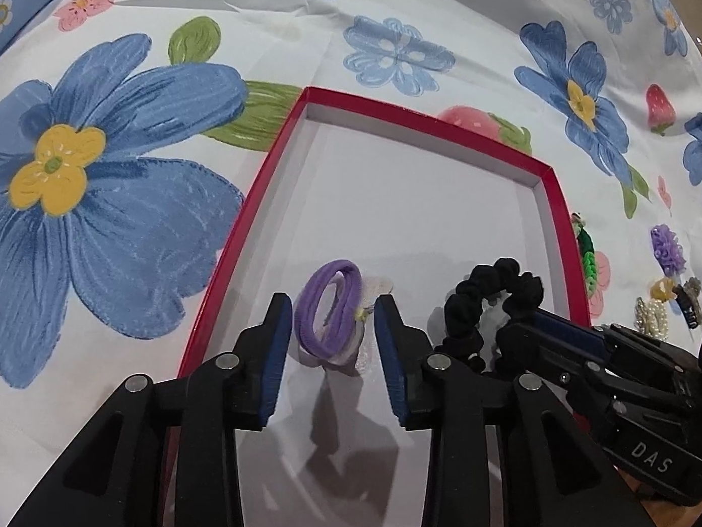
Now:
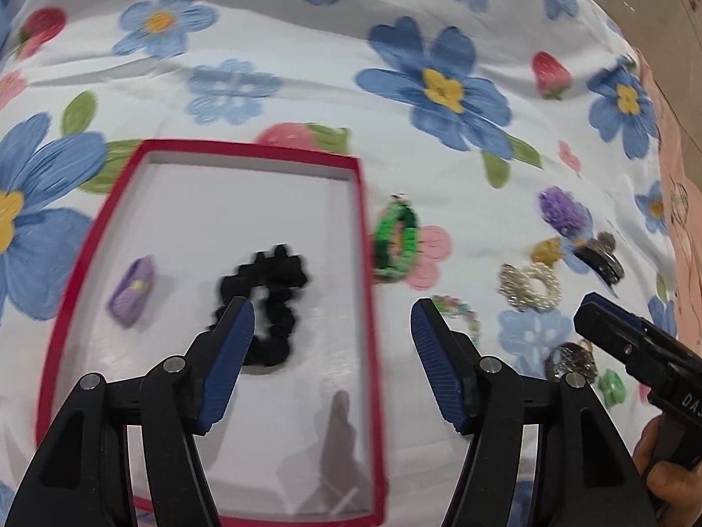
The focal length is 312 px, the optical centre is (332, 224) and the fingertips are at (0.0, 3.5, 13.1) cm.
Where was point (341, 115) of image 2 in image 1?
[513, 112]
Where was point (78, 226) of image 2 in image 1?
[208, 190]
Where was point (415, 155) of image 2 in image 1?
[577, 171]
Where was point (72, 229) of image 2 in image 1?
[197, 194]
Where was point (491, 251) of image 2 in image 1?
[631, 284]
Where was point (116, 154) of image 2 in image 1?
[259, 97]
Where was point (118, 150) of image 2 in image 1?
[261, 92]
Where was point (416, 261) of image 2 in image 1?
[593, 288]
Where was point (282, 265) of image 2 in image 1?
[528, 285]
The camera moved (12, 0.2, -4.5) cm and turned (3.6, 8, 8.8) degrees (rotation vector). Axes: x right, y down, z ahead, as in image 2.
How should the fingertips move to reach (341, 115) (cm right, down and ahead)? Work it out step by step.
In image 1: (513, 112)
Lens distortion: too large to triangulate
Depth by eye ≈ 33.8 cm
Right of the camera ≈ 1.0 cm
Down from the camera ≈ -12.3 cm
From the fingertips = (right, down, depth) − fingertips = (1.0, -12.3, 33.8) − (0.0, 3.5, 13.1) = (1.0, -15.8, 20.7) cm
Would closing now pinch that exact spot? no
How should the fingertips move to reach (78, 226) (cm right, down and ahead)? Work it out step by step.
In image 1: (208, 190)
Lens distortion: too large to triangulate
Depth by eye ≈ 19.8 cm
Right of the camera ≈ -21.4 cm
Down from the camera ≈ 0.1 cm
From the fingertips = (right, down, depth) − fingertips = (-21.4, 0.1, 19.8) − (0.0, 3.5, 13.1) = (-21.4, -3.4, 6.7) cm
Would closing now pinch that exact spot? no
